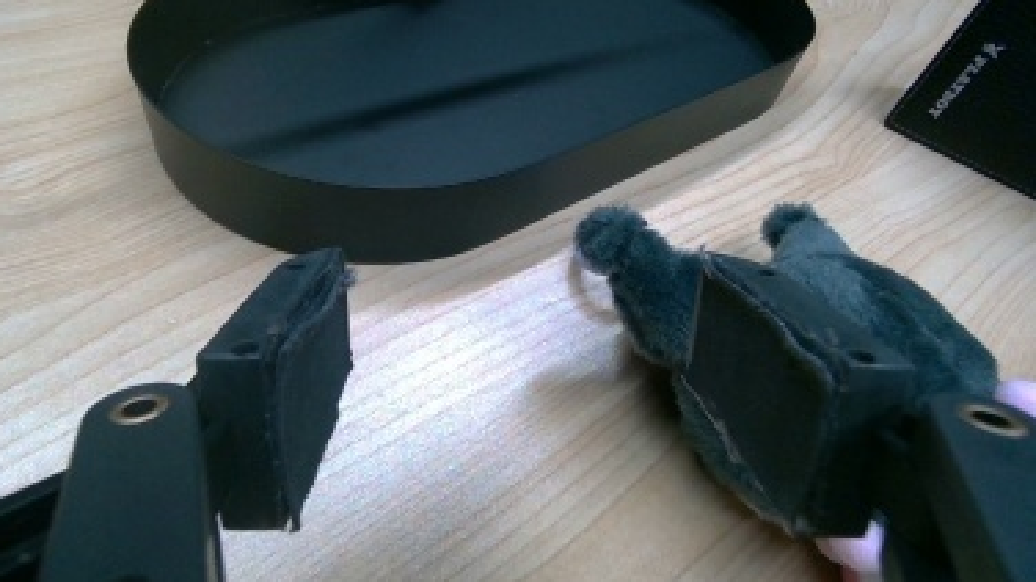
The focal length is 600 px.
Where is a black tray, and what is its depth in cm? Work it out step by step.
Pixel: (409, 84)
Edges: (141, 95), (775, 95)
Apparent size = 775 − 141 = 634 px
True size ≈ 24.4 cm
Distance from the camera = focal length × true size / apparent size = 600 × 24.4 / 634 = 23.1 cm
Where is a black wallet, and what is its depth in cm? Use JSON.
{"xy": [971, 108], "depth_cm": 24.8}
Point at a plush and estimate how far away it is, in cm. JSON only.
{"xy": [651, 271], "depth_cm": 13.6}
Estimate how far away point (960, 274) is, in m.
0.210
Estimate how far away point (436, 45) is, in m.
0.260
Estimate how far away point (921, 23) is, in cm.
36.0
